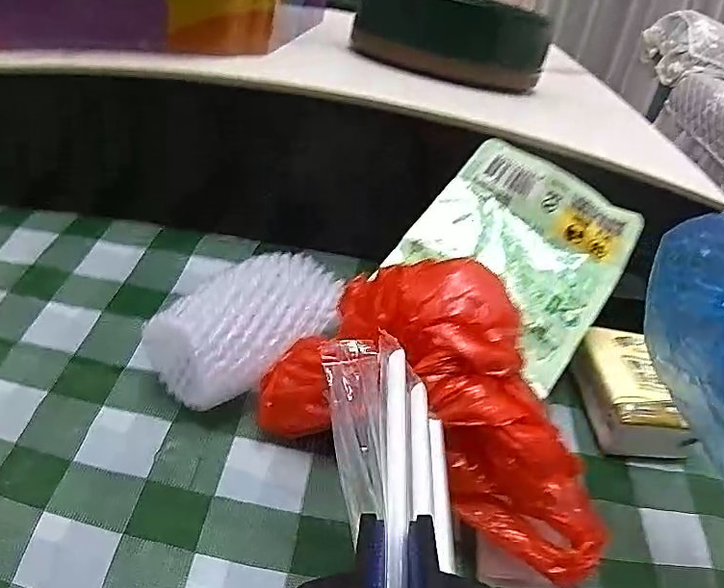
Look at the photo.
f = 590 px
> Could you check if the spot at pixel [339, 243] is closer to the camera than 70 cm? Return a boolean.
true
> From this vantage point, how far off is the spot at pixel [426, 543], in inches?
Approximately 3.9 in.
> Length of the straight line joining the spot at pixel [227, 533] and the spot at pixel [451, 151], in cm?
Best guess: 22.2 cm.
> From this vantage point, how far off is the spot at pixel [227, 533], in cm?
It's about 19.1 cm away.
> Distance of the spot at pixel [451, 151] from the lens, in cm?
I'd estimate 31.2 cm.
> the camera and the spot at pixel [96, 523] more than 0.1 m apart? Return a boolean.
true
